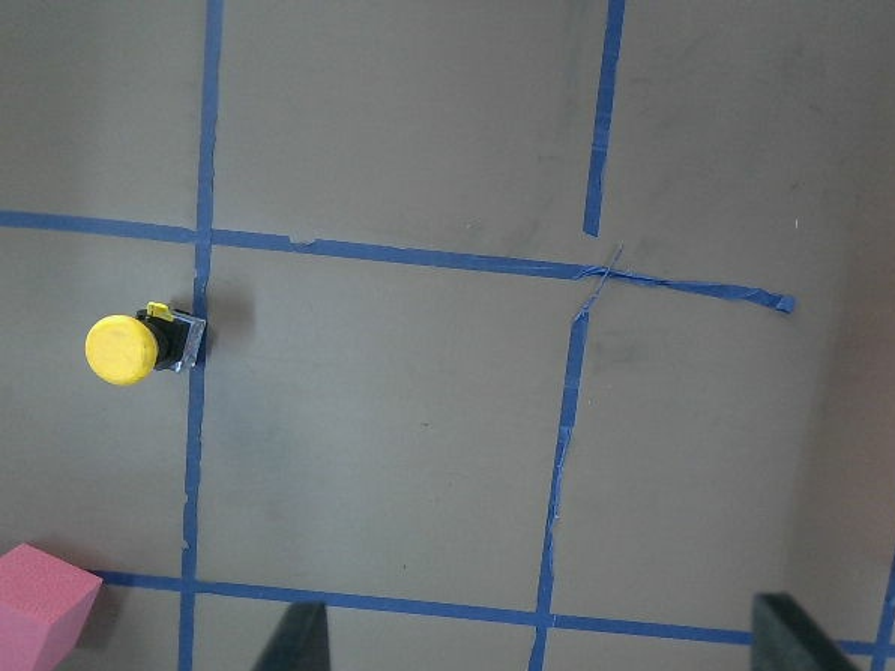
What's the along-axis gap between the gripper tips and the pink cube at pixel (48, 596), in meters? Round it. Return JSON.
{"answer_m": 0.26}

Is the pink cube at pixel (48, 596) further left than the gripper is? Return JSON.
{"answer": true}

